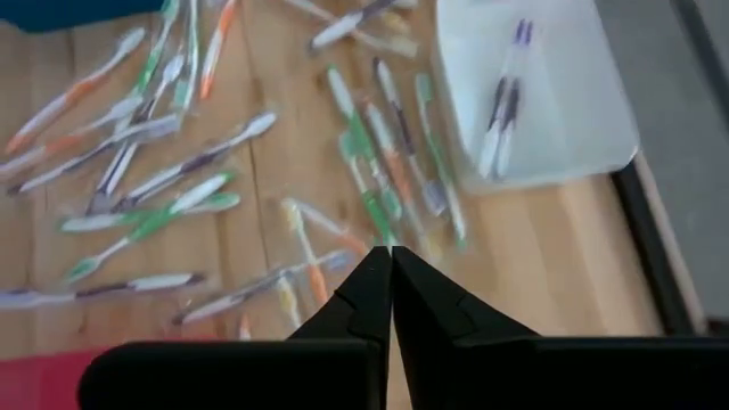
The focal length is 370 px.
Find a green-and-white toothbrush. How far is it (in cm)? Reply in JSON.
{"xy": [343, 97], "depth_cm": 38.5}
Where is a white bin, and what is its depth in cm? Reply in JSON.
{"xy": [575, 136], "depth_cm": 35.7}
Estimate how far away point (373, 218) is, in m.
0.363
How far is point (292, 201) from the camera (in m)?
0.367
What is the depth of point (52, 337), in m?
0.341
